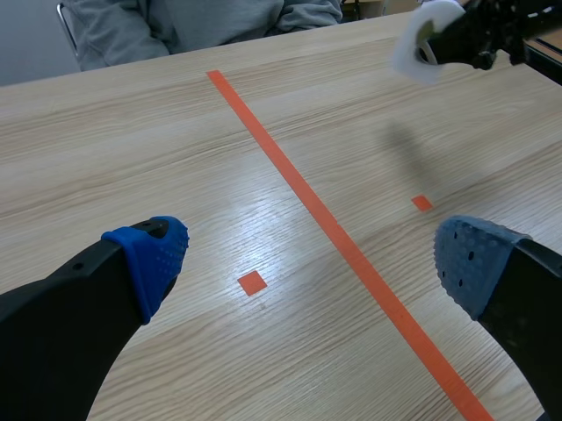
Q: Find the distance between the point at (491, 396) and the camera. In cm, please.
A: 27.6 cm
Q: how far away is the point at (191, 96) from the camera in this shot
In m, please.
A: 0.471 m
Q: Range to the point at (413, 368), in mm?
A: 284 mm
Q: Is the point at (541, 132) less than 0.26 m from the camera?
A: no
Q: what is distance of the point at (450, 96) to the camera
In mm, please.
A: 525 mm
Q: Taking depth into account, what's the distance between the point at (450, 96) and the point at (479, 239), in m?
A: 0.518 m
